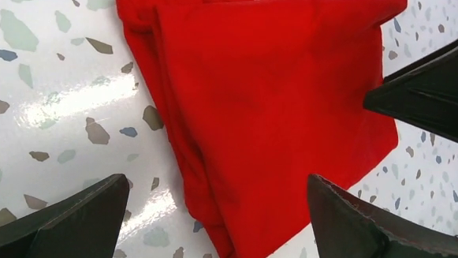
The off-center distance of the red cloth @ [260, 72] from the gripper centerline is 3 centimetres right.
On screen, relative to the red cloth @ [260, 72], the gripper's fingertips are lower.
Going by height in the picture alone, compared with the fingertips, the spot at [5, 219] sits lower.
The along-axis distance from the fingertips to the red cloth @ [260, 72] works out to 10 centimetres.
